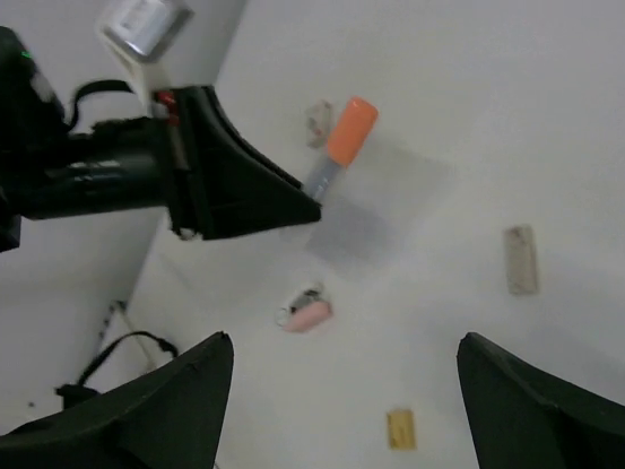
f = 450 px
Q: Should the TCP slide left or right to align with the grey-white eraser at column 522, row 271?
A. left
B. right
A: B. right
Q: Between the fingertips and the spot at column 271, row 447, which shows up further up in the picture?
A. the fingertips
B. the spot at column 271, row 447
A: A. the fingertips
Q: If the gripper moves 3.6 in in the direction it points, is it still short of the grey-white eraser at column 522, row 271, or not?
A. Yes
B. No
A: A. Yes
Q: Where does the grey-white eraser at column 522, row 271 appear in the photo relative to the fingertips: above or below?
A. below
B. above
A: B. above
